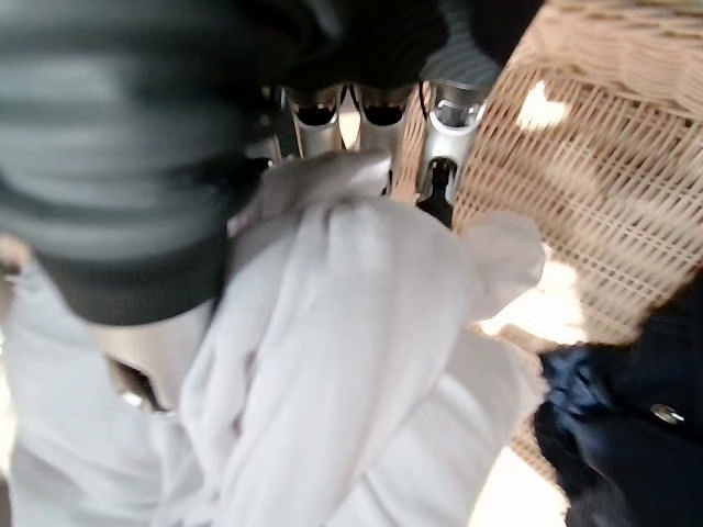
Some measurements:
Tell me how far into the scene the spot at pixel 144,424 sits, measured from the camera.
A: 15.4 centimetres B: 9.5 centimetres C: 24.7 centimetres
B: 9.5 centimetres
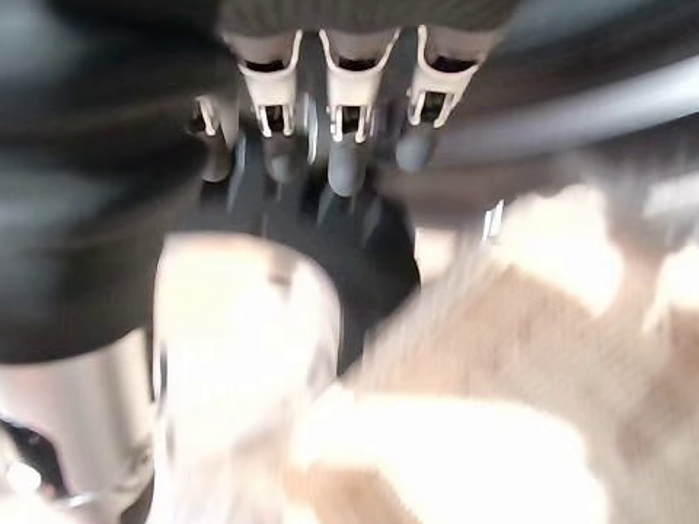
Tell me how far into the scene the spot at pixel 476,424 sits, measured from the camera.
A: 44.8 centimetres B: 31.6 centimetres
B: 31.6 centimetres
